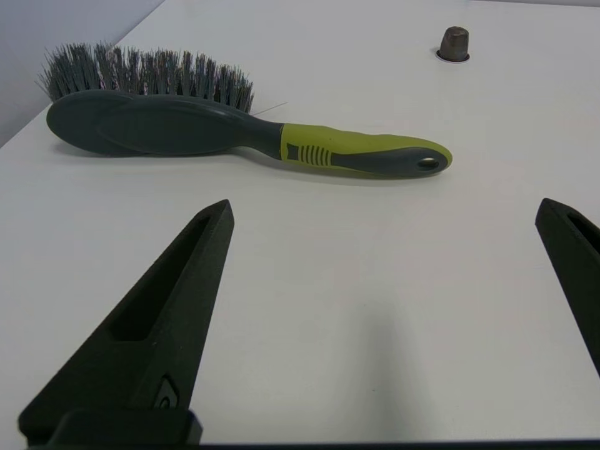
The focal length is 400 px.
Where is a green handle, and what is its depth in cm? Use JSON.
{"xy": [388, 155], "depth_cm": 26.5}
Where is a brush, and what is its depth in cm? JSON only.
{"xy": [157, 102], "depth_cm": 26.3}
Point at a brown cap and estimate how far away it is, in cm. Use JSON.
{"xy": [452, 52], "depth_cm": 41.9}
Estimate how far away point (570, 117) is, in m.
0.354
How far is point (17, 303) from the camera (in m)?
0.203
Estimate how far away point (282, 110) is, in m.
0.346
